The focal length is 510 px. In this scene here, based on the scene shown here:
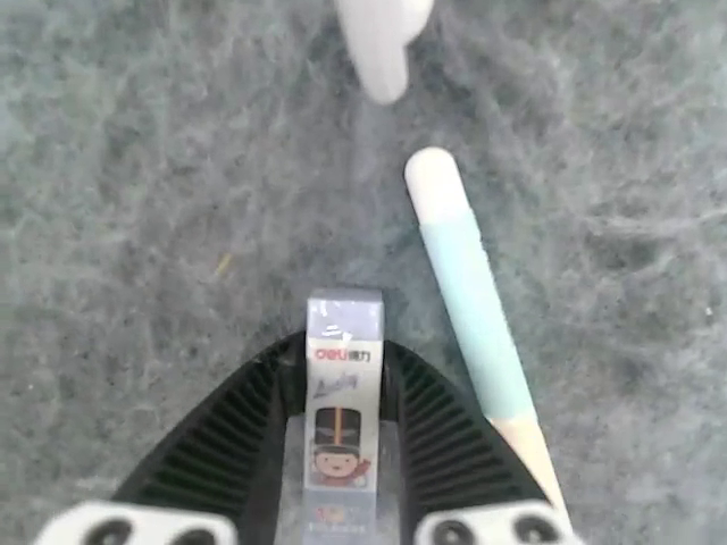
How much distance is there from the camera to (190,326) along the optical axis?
0.382 feet

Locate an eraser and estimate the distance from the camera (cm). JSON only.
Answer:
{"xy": [345, 404], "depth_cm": 11.3}

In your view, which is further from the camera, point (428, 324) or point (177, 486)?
point (428, 324)

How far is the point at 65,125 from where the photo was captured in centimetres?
10.6

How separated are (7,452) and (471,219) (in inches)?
4.73

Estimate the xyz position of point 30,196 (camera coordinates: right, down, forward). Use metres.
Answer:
(-0.073, -0.016, 0.108)

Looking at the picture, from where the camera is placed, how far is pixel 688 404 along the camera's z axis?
0.423ft

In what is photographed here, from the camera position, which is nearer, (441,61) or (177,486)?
(177,486)

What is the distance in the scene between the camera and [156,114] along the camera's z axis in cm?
10.6

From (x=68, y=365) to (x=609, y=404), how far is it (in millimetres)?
128

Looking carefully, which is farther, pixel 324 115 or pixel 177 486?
pixel 324 115

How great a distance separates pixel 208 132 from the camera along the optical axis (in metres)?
0.108

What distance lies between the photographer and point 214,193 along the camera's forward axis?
0.110 m

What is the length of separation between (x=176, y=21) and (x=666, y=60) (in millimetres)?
104

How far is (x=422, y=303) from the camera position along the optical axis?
0.390 feet

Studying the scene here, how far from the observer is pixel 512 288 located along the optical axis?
11.9cm

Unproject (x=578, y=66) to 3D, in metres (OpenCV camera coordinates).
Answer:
(0.044, -0.044, 0.110)

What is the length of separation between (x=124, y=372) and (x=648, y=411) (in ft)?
0.415
